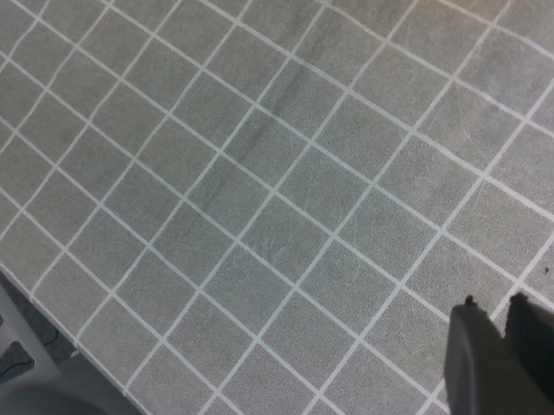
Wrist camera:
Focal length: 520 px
In the real scene, the spot at pixel (x=348, y=23) and the spot at pixel (x=141, y=239) are separated by 19.9 cm, point to point.
The spot at pixel (x=399, y=284) has a depth from the camera of 30.2 cm.
The distance from the spot at pixel (x=27, y=26) to the spot at pixel (x=70, y=142) is 11.1 cm.
Of the two, the spot at pixel (x=141, y=239) and the spot at pixel (x=27, y=26), the one nearest the camera is the spot at pixel (x=141, y=239).
The depth of the spot at pixel (x=79, y=72) is 39.9 cm.
Seen from the camera, the spot at pixel (x=348, y=23) lies at a depth of 34.4 cm.
